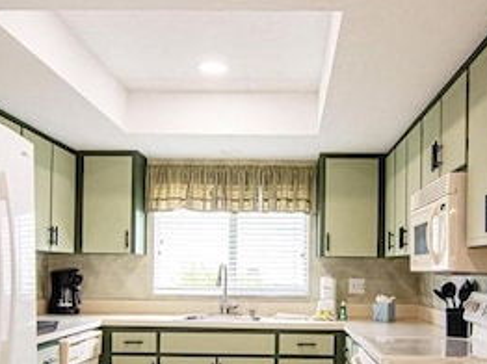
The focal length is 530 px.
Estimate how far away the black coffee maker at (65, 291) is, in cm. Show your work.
Opposite edges: (65, 267), (65, 314)
Actual size ≈ 35.5 cm
Size in pixels = 314 − 267 = 47 px
Depth = focal length × actual size ÷ size in pixels = 530 × 35.5 ÷ 47 = 400.3 cm
